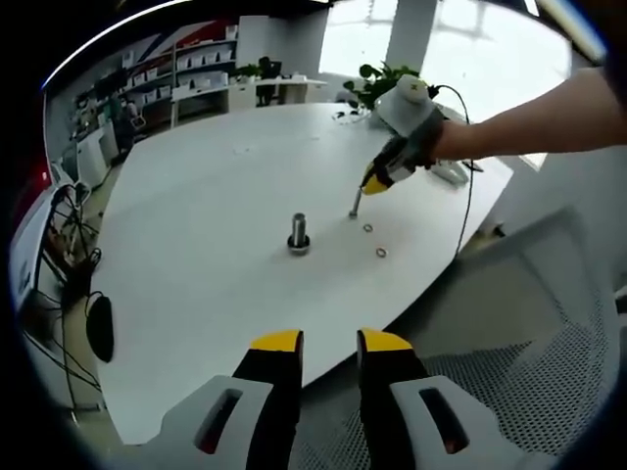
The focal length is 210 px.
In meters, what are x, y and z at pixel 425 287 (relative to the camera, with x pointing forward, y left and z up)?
(0.314, -0.169, -0.081)

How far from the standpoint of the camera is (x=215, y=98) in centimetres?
337.1

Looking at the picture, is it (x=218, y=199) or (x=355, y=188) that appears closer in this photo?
(x=218, y=199)

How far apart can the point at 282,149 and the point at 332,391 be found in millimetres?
613

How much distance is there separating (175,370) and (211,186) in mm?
394

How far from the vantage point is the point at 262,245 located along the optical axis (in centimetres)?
33.2

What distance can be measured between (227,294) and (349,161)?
19.13 inches

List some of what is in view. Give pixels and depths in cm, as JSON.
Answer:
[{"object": "small bolt", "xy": [357, 203], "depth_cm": 38.6}]

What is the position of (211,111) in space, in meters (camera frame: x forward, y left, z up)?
(3.472, 2.554, 2.866)

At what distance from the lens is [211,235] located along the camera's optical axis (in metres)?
0.331

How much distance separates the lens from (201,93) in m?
1.784

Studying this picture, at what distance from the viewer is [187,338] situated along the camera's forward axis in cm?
20.9

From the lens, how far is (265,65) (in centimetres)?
260.3

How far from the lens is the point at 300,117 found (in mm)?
848

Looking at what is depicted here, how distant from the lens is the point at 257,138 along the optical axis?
63.3cm

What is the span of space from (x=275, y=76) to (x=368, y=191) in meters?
3.696

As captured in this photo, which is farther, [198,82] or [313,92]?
[198,82]

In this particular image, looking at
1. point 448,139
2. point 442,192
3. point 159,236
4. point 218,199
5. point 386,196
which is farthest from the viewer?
point 442,192
